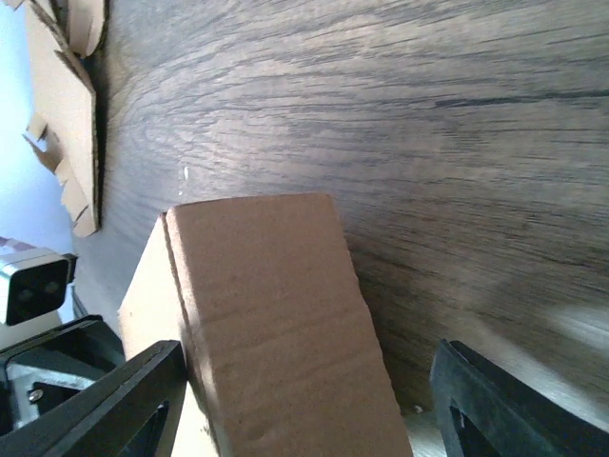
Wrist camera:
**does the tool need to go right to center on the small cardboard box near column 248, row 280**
No.

